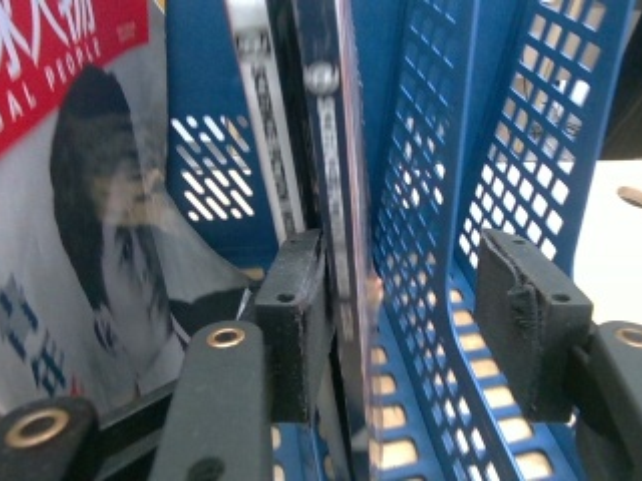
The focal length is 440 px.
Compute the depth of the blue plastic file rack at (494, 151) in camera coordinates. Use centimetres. 31.8 centimetres
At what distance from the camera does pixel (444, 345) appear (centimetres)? 24.3 centimetres
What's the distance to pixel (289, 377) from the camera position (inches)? 3.0 inches
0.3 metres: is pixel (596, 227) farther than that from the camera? yes
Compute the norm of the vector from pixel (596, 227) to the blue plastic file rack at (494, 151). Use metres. 0.230 metres
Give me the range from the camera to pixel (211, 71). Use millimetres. 275 millimetres
